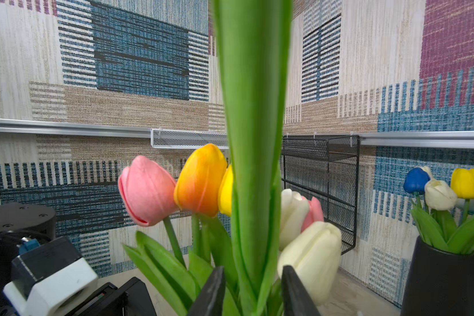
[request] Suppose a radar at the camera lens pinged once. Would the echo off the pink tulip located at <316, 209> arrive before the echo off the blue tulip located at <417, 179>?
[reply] yes
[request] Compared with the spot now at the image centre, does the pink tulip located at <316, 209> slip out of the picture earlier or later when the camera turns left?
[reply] earlier
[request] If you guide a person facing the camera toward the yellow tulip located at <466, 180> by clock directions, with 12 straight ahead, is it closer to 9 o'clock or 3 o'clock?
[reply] 9 o'clock
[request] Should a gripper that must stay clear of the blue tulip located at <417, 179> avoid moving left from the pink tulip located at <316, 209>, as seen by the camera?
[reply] no
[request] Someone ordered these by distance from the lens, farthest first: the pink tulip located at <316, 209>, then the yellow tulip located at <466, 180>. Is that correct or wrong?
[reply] wrong
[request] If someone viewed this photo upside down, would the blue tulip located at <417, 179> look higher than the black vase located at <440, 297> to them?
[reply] no
